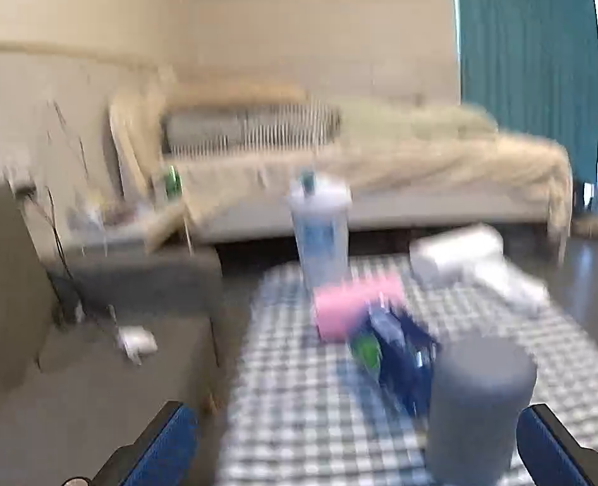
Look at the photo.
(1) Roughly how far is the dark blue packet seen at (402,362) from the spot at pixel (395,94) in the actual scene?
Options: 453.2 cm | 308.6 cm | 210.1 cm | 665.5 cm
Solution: 308.6 cm
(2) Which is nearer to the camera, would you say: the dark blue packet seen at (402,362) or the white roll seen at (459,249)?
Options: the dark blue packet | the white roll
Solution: the dark blue packet
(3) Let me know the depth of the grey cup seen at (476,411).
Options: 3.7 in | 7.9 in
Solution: 7.9 in
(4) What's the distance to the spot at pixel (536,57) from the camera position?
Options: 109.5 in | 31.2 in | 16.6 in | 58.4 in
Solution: 109.5 in
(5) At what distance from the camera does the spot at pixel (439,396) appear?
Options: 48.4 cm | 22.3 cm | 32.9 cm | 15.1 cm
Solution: 22.3 cm
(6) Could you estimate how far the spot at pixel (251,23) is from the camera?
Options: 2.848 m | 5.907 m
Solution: 2.848 m
